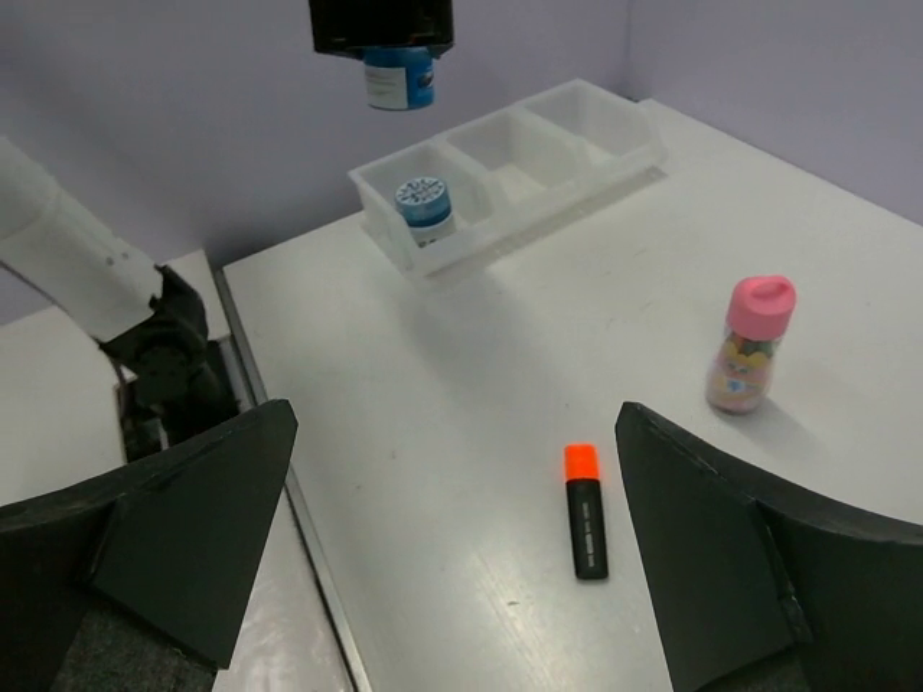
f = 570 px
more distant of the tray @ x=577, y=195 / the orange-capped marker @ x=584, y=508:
The tray.
